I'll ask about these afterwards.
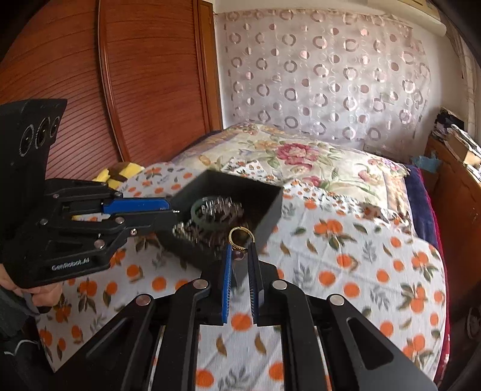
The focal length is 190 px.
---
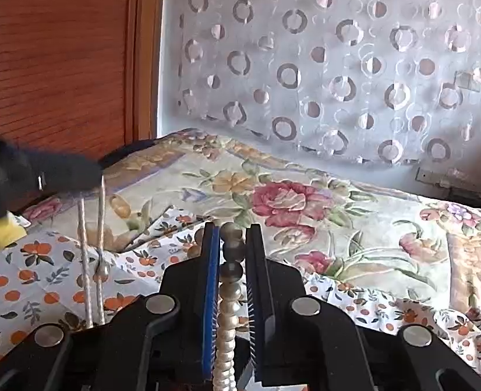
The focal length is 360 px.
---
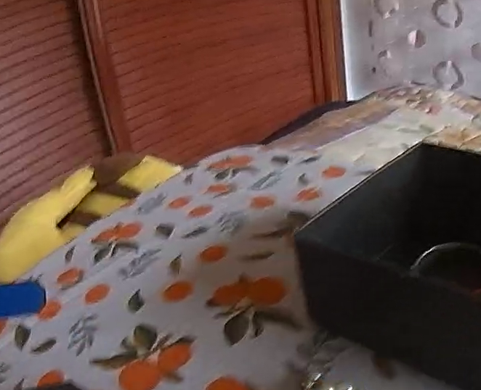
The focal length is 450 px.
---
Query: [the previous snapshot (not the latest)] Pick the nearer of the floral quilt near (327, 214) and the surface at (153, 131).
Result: The closer one is the floral quilt near (327, 214).
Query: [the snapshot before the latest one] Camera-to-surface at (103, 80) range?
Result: Estimated at 47 inches.
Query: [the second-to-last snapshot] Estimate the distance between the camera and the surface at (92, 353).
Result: Roughly 3 inches.
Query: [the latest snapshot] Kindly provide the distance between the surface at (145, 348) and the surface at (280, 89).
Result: The distance is about 44 inches.
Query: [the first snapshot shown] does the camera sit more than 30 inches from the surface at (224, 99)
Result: yes
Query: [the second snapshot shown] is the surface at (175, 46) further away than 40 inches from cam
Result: yes
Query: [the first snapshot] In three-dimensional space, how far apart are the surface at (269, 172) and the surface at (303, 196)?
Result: About 9 inches apart.
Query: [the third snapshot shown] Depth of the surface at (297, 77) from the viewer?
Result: Roughly 52 inches.
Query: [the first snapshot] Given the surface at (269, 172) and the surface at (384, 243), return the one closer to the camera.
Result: That's the surface at (384, 243).
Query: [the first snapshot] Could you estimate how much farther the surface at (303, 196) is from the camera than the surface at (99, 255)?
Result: Around 26 inches, I think.
